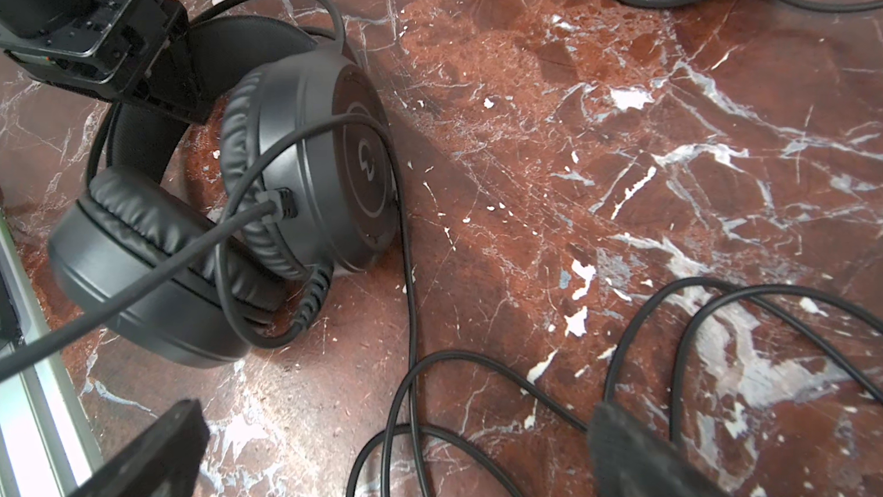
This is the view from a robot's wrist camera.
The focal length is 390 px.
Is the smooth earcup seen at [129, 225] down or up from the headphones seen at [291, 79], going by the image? Down
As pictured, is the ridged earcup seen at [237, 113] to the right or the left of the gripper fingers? Left
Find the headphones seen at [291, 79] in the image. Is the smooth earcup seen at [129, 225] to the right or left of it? Left
